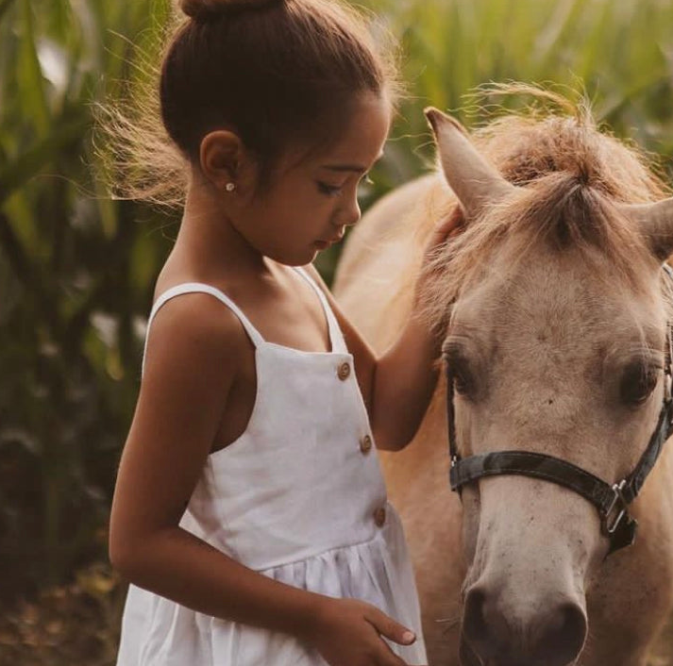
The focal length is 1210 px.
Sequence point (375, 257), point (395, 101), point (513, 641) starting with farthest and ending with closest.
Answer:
point (375, 257) > point (395, 101) > point (513, 641)

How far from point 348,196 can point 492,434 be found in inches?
13.2

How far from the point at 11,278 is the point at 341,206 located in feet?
6.08

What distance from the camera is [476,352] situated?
1.48 meters

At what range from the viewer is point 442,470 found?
78.3 inches

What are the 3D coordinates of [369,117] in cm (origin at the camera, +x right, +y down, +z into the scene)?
(4, -25, 142)

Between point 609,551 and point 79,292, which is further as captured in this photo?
point 79,292

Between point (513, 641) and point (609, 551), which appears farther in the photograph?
point (609, 551)

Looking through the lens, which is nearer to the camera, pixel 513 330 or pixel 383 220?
pixel 513 330

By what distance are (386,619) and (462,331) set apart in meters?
0.37

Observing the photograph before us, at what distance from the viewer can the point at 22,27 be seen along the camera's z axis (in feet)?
10.7

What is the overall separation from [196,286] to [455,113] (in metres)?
2.39

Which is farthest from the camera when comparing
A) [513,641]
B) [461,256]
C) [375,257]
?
[375,257]

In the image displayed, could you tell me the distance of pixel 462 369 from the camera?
1.51 m

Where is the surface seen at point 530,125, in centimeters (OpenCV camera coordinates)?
(28, -30, 175)

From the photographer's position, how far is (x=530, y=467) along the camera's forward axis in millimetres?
1398

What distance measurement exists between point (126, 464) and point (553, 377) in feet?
1.66

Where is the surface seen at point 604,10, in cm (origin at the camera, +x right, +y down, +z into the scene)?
(83, -100, 371)

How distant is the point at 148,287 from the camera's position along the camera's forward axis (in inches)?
125

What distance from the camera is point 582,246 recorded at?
4.92ft

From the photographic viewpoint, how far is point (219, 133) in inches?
53.8

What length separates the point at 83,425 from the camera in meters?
3.16

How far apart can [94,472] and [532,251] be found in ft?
6.66
